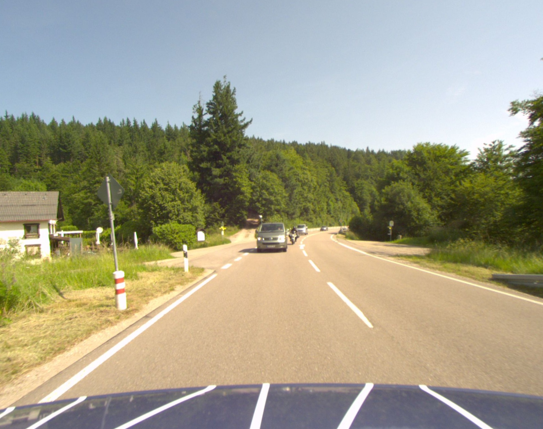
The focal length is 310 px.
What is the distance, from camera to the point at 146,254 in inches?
765

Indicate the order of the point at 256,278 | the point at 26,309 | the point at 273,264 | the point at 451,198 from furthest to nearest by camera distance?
1. the point at 451,198
2. the point at 273,264
3. the point at 256,278
4. the point at 26,309

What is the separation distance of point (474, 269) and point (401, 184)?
34906 millimetres

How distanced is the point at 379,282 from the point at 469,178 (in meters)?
53.9

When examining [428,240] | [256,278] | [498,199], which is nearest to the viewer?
[256,278]

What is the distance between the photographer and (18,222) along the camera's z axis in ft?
120

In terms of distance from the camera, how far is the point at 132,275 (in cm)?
1026

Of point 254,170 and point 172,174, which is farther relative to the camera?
point 254,170

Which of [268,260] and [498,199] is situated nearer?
[268,260]

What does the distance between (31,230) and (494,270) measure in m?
45.7

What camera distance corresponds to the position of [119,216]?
59.6m

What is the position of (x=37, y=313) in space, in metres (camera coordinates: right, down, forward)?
(-4.90, 2.07, 6.22)

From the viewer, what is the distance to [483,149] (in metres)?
49.3

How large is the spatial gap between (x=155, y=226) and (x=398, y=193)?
3412cm

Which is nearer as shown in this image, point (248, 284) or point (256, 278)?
point (248, 284)

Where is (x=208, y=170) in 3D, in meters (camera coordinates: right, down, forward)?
(-14.20, -9.71, 68.96)

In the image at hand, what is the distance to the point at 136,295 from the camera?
769 centimetres

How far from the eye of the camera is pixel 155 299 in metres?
7.18

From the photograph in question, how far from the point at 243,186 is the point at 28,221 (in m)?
32.7

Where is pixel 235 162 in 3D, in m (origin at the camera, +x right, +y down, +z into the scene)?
(-7.31, -10.33, 62.19)

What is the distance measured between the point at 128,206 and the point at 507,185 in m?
64.9

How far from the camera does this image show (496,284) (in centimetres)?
809

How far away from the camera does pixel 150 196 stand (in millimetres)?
42442
